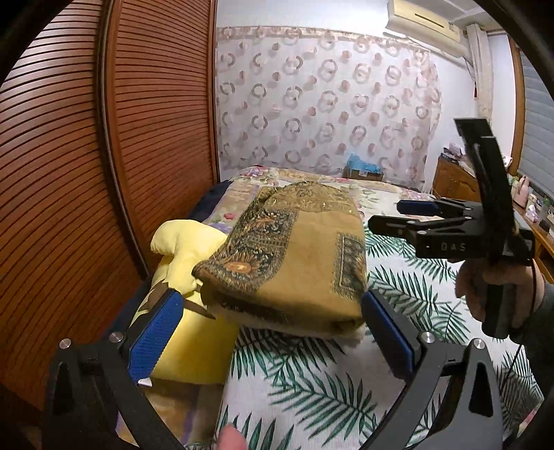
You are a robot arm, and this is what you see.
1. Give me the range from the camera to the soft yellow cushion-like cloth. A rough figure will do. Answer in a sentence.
Seen from the camera, the soft yellow cushion-like cloth lies at a depth of 39 cm.
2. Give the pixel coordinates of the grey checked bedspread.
I can't find the grey checked bedspread in this picture.
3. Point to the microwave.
There isn't a microwave in this view.
